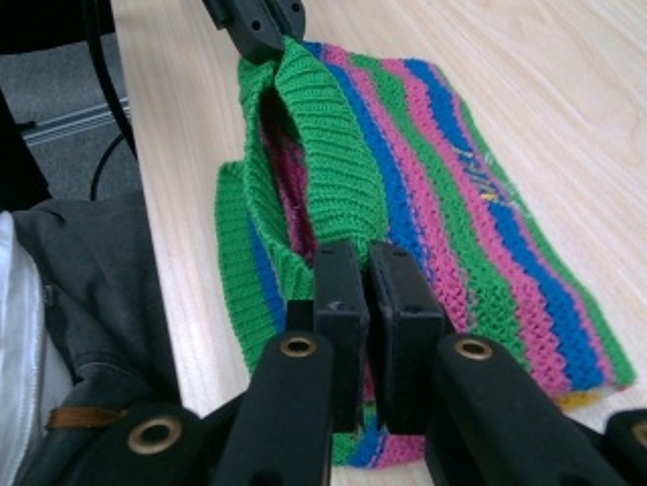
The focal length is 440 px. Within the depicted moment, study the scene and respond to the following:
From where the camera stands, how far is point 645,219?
19.5 centimetres

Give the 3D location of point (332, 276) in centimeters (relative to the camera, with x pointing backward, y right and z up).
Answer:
(-8.6, 0.2, -0.7)

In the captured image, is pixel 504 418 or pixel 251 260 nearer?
pixel 504 418

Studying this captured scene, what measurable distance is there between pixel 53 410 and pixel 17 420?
0.020m

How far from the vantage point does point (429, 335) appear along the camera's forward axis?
75 millimetres

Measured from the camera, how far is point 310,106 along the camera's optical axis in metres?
0.129

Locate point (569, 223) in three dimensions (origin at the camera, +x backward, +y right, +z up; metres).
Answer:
(-0.198, 0.110, 0.009)

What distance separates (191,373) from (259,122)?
0.103 m

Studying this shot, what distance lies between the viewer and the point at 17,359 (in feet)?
0.794

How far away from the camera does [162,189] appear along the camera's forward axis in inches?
8.97

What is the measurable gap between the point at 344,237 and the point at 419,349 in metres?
0.036

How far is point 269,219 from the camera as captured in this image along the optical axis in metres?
0.127

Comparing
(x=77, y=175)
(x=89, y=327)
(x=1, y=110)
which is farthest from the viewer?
(x=77, y=175)

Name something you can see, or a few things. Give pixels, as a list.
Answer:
- hat (453, 171)

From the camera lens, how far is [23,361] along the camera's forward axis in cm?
24.4

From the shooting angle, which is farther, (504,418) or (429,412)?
(429,412)

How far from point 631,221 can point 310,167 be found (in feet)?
0.531

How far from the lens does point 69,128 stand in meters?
1.197
